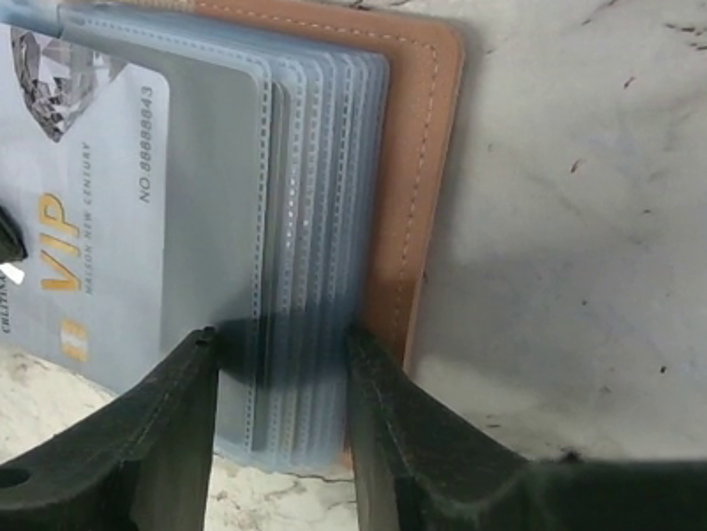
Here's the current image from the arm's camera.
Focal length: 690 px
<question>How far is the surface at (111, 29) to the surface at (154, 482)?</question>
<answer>approx. 9.0 cm</answer>
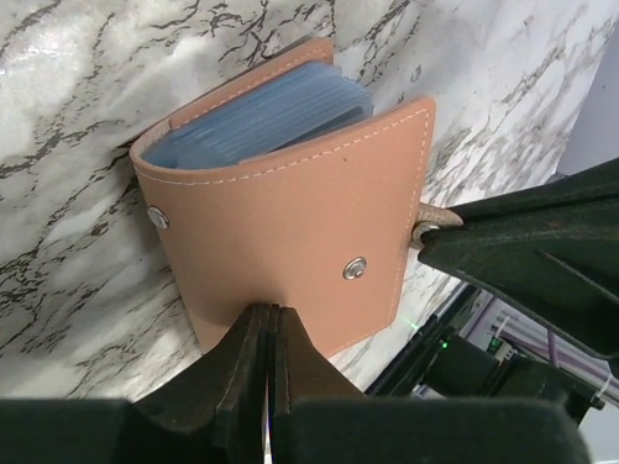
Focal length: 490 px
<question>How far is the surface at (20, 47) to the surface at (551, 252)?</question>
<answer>approx. 15.2 cm</answer>
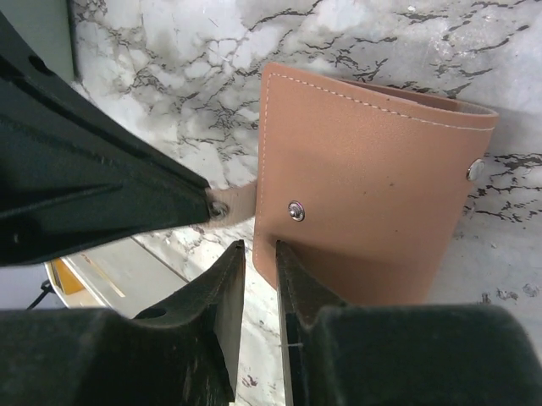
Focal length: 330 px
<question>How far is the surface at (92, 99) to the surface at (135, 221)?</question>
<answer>approx. 22.3 cm</answer>
